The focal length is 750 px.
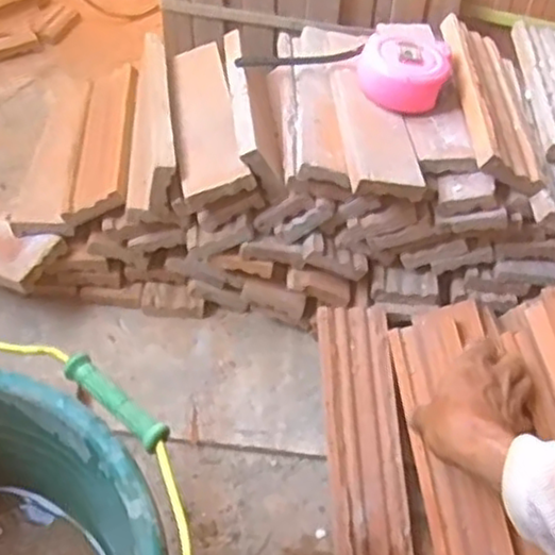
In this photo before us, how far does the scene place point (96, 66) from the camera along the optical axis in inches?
40.70

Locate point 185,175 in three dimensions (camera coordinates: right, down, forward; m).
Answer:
(-0.082, -0.091, 0.669)

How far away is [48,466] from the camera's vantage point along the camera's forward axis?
0.503 metres

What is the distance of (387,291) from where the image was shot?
719 millimetres

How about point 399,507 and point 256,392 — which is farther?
point 256,392

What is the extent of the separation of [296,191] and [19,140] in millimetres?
430

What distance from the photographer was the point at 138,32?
1.093 metres

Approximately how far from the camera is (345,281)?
71.6cm

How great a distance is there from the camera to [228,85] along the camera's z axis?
73.1 cm

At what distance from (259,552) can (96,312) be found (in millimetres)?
293

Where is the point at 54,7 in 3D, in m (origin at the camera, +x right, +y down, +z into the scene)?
(-0.324, -0.392, 1.089)

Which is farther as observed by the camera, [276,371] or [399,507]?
[276,371]

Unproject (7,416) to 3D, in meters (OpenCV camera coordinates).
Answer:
(-0.168, 0.086, 0.478)

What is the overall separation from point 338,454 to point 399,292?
166mm

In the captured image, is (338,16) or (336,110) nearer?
(336,110)

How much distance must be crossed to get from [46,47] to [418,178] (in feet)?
2.145

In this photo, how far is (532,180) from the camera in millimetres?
643

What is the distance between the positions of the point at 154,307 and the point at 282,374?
149mm

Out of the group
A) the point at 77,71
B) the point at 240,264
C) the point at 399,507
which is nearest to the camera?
the point at 399,507

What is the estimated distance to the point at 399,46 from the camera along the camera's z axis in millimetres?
679

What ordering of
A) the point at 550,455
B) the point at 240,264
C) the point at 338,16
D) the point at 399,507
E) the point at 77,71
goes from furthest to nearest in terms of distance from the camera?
the point at 77,71 > the point at 338,16 > the point at 240,264 > the point at 399,507 > the point at 550,455

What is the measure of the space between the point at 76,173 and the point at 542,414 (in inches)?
19.61

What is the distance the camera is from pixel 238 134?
66.4 cm
